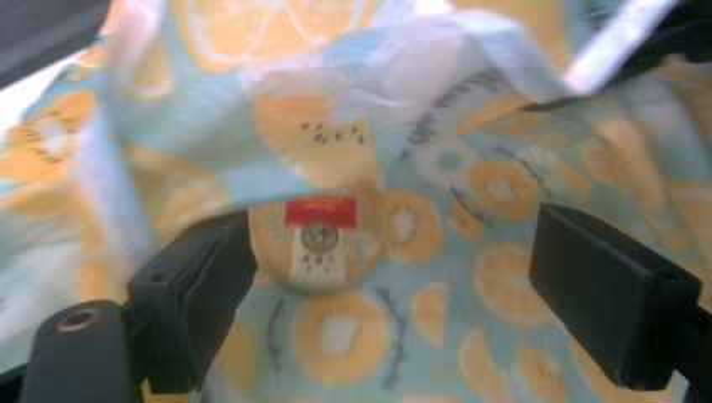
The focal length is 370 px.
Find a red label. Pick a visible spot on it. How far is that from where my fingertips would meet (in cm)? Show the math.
Where the fingertips would meet: at (387, 225), depth ≈ 11.4 cm
Red label: at (329, 209), depth ≈ 20.7 cm
Ahead = object depth − fingertip depth = 20.7 − 11.4 = 9.3 cm
Right of the fingertips ≈ -2.4 cm
Down from the fingertips ≈ -0.3 cm
Distance = √(ahead² + right² + down²) = √(9.3² + (-2.4)² + (-0.3)²) = 9.6 cm
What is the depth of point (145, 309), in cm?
6.2
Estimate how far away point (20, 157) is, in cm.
19.4
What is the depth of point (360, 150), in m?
0.087
